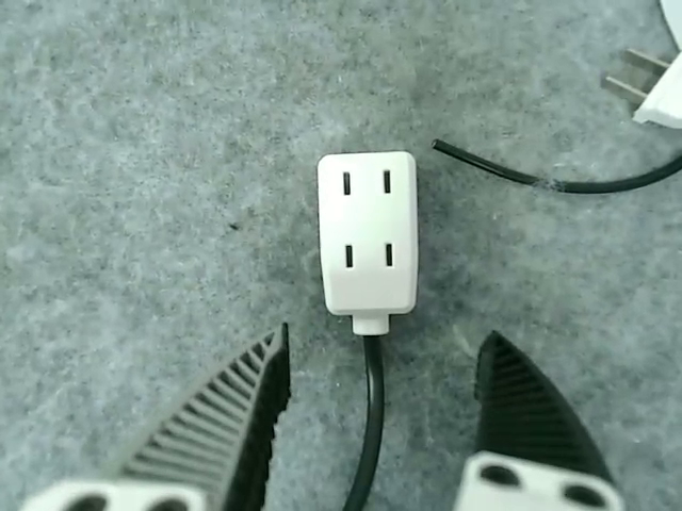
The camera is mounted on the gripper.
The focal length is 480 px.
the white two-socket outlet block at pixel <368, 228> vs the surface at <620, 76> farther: The surface at <620, 76>.
